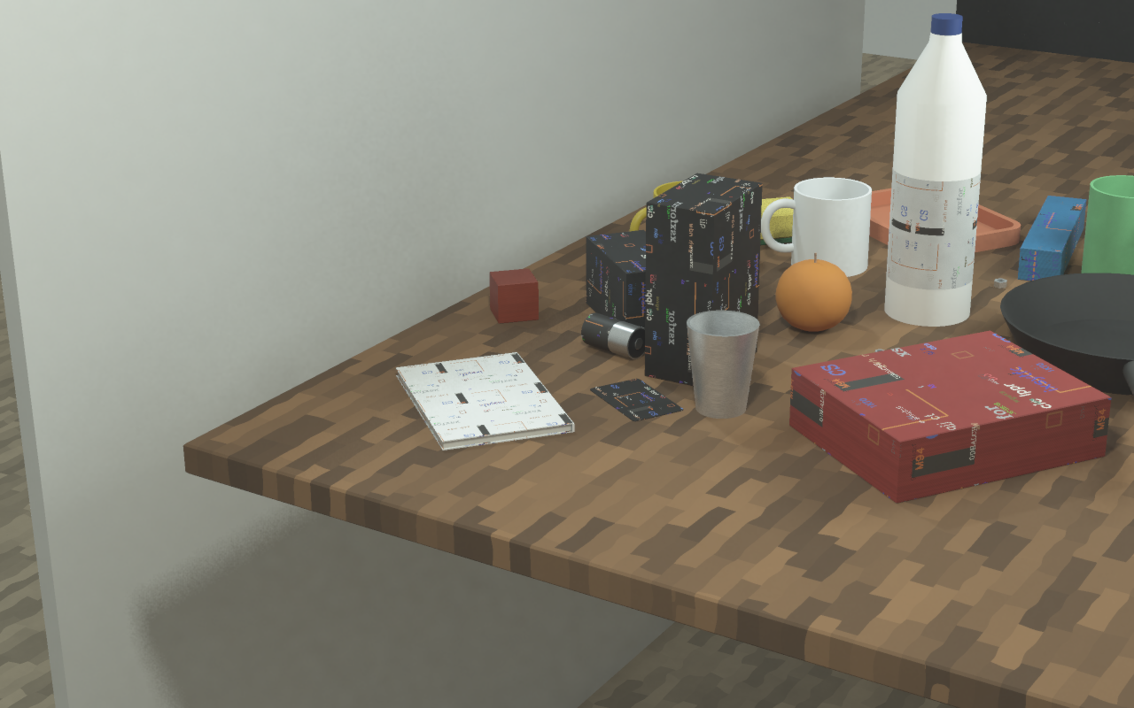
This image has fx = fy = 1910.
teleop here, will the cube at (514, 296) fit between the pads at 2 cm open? No.
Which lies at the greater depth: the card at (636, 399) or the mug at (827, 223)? The mug.
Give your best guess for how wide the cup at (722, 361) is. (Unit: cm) 6 cm.
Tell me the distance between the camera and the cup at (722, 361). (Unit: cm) 171 cm.
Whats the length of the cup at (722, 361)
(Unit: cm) 10 cm.
